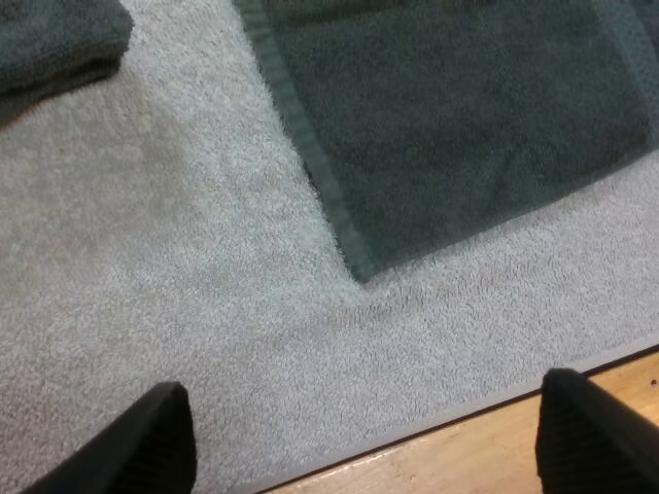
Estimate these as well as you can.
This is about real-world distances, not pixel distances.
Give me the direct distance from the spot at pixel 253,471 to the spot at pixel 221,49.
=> 21.0 cm.
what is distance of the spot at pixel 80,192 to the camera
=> 29.3 cm.
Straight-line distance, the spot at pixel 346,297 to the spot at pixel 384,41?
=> 14.5 cm.
